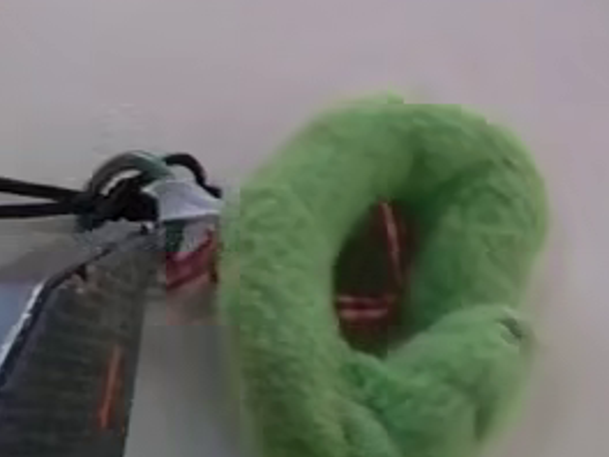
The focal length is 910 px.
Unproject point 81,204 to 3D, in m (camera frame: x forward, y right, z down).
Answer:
(0.146, -0.035, -0.004)

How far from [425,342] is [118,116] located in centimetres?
7.2

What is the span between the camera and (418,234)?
0.146 metres

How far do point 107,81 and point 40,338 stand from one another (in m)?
0.101

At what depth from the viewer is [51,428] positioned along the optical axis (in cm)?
7.5

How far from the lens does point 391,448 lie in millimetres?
118

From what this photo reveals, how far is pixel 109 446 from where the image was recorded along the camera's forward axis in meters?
0.088

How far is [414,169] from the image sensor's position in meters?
0.145

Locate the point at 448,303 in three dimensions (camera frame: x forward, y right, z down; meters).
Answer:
(0.137, 0.022, 0.011)

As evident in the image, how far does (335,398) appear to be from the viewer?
0.391 feet

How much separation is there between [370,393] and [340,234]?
2.4cm

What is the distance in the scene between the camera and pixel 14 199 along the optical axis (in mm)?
147

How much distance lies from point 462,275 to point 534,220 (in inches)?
0.65

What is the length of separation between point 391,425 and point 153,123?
7.2cm

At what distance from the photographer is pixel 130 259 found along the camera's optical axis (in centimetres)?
9.6

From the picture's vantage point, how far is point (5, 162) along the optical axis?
15.2 centimetres

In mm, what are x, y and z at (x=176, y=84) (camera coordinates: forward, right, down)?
(169, -23, -27)

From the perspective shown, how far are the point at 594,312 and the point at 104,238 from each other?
0.093 meters
